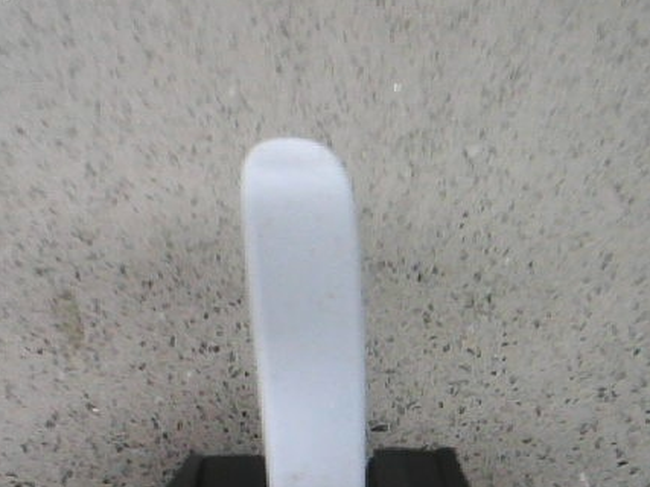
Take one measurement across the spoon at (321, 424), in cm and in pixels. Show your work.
Physical size ~ 1.3 cm
Edges: (263, 429), (366, 421)
Size in pixels = sqrt((366 - 263)**2 + (429 - 421)**2) = 103 px
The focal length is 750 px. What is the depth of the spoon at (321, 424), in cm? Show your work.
Distance from the camera = focal length * physical size / size in pixels = 750 * 1.3 / 103 = 9.5 cm
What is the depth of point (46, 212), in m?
0.28
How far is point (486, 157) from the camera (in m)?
0.28
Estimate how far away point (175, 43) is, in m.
0.29
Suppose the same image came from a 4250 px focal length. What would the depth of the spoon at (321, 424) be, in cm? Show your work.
Distance from the camera = focal length * physical size / size in pixels = 4250 * 1.3 / 103 = 53.6 cm
